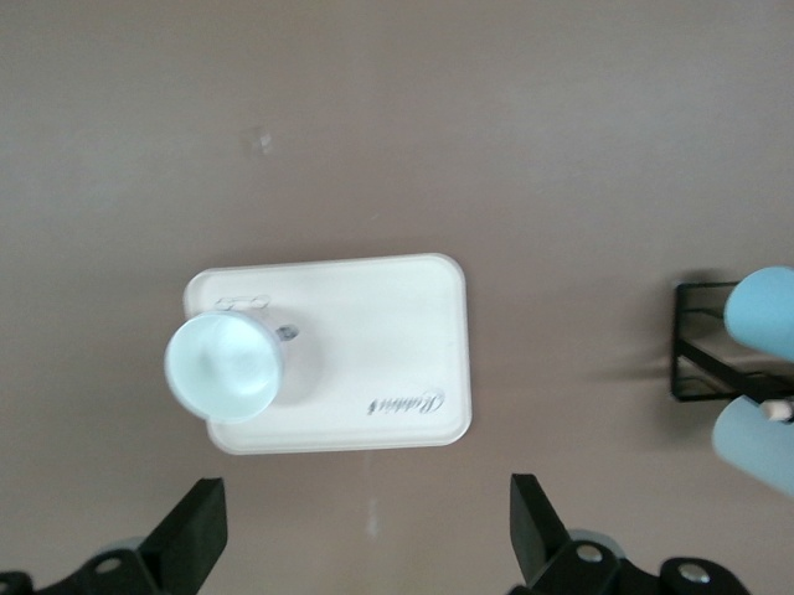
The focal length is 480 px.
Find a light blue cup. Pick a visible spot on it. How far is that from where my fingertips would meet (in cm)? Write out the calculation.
Where the fingertips would meet: at (370, 484), depth: about 16.4 cm
Light blue cup: at (759, 309), depth: about 40.5 cm
Ahead = object depth - fingertip depth = 40.5 - 16.4 = 24.1 cm
Right of the fingertips: about 31.6 cm
Down from the fingertips: about -5.7 cm
Distance = sqrt(ahead^2 + right^2 + down^2) = sqrt(24.1^2 + 31.6^2 + (-5.7)^2) = 40.1 cm
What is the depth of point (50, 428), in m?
0.584
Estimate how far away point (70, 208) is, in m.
0.523
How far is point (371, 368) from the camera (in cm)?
54.4
